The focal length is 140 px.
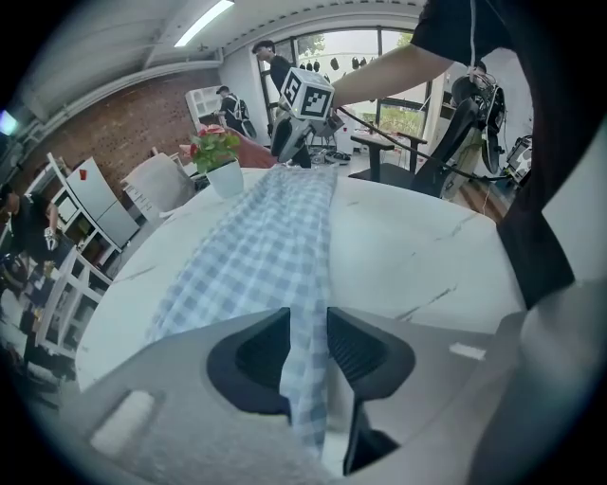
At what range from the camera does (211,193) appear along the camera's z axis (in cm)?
30.4

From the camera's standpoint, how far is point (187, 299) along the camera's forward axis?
133mm

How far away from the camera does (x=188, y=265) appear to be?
0.545 feet

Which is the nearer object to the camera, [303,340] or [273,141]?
[303,340]

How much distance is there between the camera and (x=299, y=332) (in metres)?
0.109

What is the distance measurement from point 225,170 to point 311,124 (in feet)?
0.629

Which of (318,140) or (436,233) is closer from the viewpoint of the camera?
(436,233)

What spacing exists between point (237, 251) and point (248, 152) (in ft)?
3.086

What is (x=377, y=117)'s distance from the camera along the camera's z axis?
2.164 metres

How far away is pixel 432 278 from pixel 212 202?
39.6cm

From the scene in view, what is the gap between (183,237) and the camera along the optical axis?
0.686 ft

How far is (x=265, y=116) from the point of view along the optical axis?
2878mm

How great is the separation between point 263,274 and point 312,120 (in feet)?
0.950

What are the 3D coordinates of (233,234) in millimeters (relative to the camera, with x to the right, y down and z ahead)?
(-108, -4, 198)

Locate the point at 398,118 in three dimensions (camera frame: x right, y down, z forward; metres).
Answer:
(1.789, -2.307, 2.005)

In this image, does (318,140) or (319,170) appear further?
(318,140)

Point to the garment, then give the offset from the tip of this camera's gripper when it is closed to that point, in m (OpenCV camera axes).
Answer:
[266,245], offset (-0.059, -0.043, 0.067)

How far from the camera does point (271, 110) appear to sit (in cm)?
284.8
